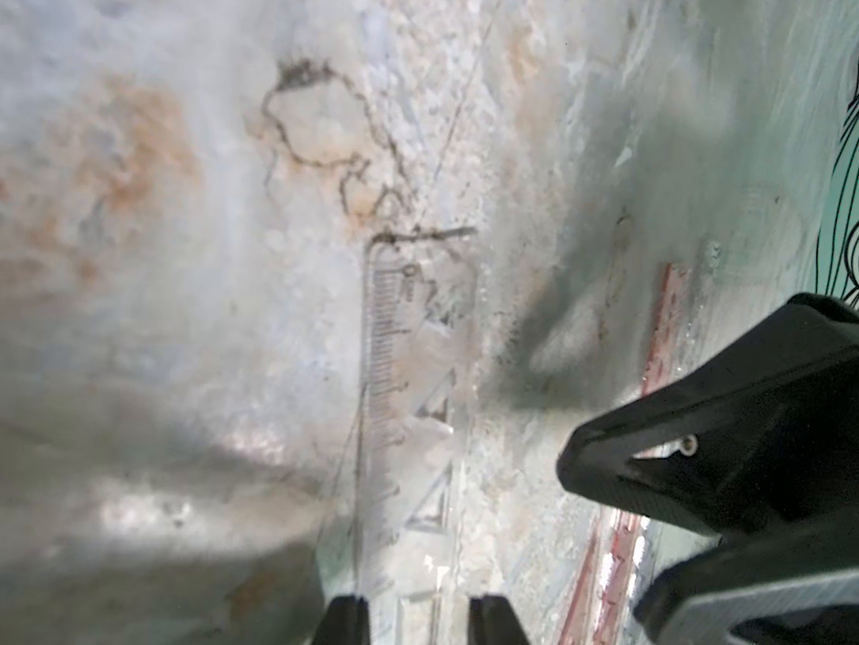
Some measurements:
Query: pointing line of jaws within 0.8 inches of the ruler at x=422, y=274
Result: No
Query: What is the remaining forward travel for the fingers to reach the ruler at x=422, y=274?
Result: 1.2 inches
